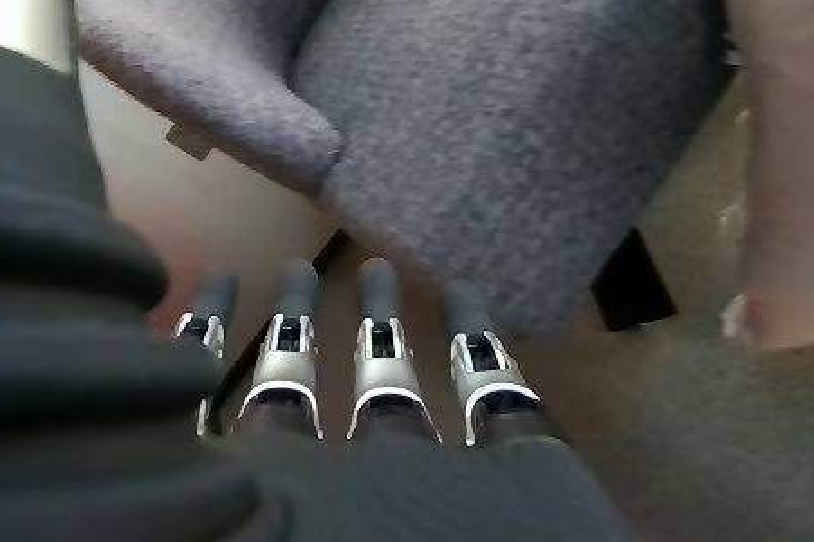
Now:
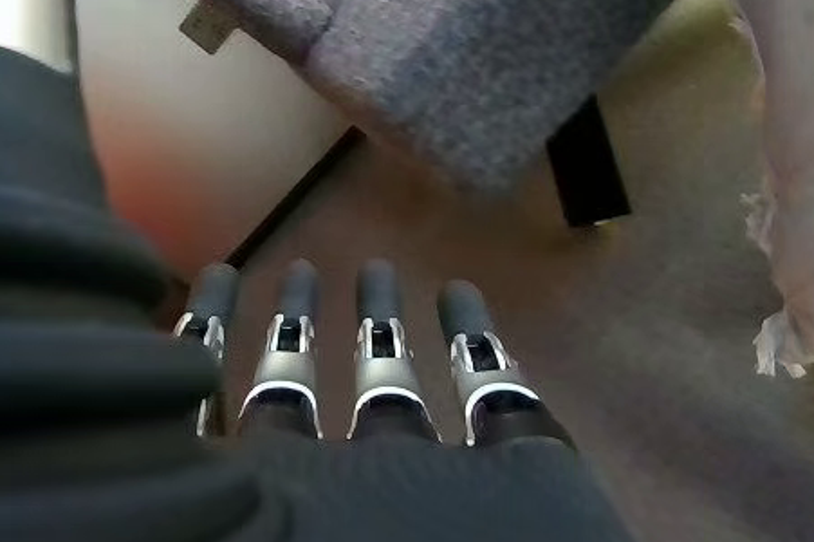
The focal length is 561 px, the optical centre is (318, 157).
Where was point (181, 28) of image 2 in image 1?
[166, 137]
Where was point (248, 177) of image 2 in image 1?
[253, 281]
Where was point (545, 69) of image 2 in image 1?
[602, 207]
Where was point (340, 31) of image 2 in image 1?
[357, 164]
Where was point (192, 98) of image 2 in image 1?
[189, 206]
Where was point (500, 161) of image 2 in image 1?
[556, 306]
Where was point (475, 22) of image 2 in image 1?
[521, 167]
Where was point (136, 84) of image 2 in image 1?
[129, 199]
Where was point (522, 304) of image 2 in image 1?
[586, 435]
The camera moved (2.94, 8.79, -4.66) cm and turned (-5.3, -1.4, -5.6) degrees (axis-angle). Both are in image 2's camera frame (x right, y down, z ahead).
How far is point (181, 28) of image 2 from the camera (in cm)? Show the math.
In image 1: (166, 137)
Lens distortion: small
With the camera's turn undone = (166, 137) rotated by (5.3, 1.4, 5.6) degrees = (185, 71)
Disparity in y = 71 − 28 = 43 px
Pixels from centre = 71 − 157 = -86 px
Depth = (focal length × move down − pixels from centre × move ahead) / disparity = (561 × 8.79 − (-86) × (-4.66)) / 43 = (4931.19 − 400.76) / 43 = 4530.43 / 43 = 105.4 cm
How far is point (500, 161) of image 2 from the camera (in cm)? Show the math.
In image 1: (556, 306)
Lens distortion: small
With the camera's turn undone = (556, 306) rotated by (5.3, 1.4, 5.6) degrees = (554, 276)
Disparity in y = 276 − 161 = 115 px
Pixels from centre = 276 − 157 = 119 px
Depth = (focal length × move down − pixels from centre × move ahead) / disparity = (561 × 8.79 − 119 × (-4.66)) / 115 = (4931.19 − (-554.54)) / 115 = 5485.73 / 115 = 47.7 cm
